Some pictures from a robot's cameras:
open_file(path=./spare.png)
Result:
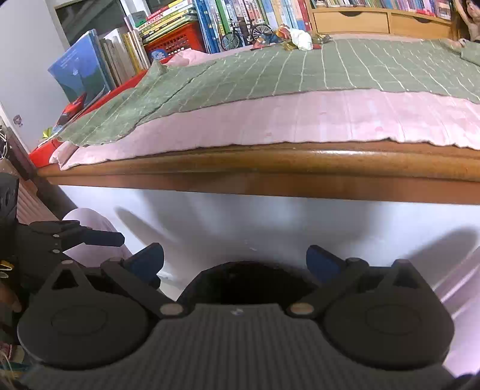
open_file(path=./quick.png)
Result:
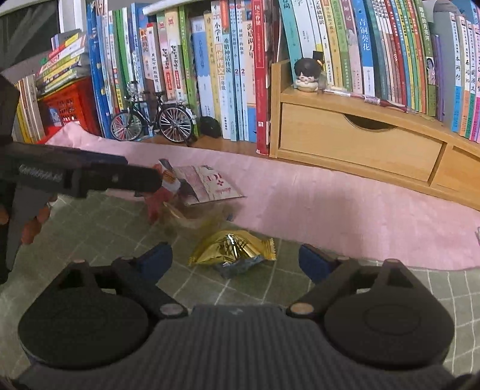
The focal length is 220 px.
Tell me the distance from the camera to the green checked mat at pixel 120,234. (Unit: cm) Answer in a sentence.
The green checked mat at pixel 120,234 sits 19.4 cm from the camera.
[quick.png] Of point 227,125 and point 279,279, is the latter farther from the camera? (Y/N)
N
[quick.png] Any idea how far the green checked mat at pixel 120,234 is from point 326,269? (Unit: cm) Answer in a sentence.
The actual distance between the green checked mat at pixel 120,234 and point 326,269 is close to 18.6 cm.
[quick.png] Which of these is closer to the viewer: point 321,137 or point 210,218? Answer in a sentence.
Of point 321,137 and point 210,218, the camera is closer to point 210,218.
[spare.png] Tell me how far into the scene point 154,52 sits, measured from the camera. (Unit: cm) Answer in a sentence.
The distance between the lens and point 154,52 is 66.7 cm.
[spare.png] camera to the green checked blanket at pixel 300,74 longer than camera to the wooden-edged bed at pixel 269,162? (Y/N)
Y
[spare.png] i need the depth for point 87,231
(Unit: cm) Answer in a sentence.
The estimated depth of point 87,231 from the camera is 22.2 cm.
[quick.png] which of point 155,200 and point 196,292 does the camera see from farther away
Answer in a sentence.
Of the two, point 155,200 and point 196,292, the farther is point 155,200.
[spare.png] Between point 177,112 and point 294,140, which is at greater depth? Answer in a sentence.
Measured from the camera, the farther of point 177,112 and point 294,140 is point 177,112.
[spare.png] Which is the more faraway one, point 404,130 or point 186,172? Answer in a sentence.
Seen from the camera, of point 404,130 and point 186,172 the further one is point 186,172.
